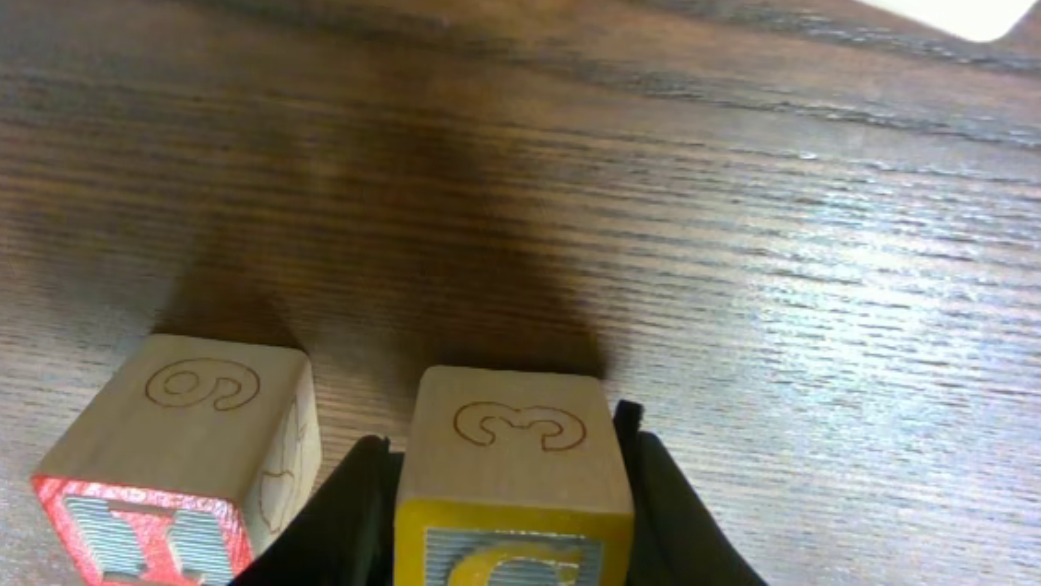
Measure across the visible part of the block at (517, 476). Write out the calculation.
Actual size ≈ 2.9 cm
Edges: (402, 476), (627, 476)
Size in pixels = 627 − 402 = 225 px
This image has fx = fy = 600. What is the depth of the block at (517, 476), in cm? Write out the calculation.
Depth = focal length × actual size ÷ size in pixels = 600 × 2.9 ÷ 225 = 7.7 cm
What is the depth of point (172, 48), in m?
0.079
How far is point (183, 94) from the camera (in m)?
0.082
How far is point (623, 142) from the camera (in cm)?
8.0
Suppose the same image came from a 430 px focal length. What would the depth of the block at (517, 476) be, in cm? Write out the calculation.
Depth = focal length × actual size ÷ size in pixels = 430 × 2.9 ÷ 225 = 5.5 cm
